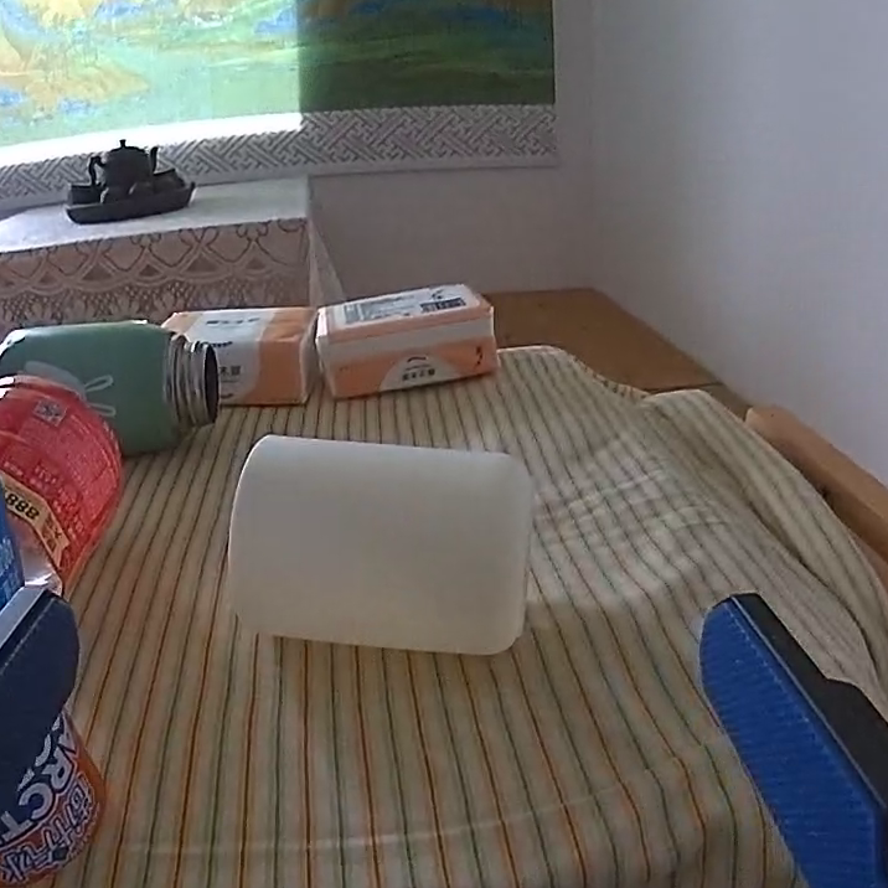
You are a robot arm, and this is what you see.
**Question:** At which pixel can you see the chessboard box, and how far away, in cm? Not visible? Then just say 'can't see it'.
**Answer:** can't see it

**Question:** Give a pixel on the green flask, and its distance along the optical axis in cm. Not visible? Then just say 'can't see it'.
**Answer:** column 123, row 386, 40 cm

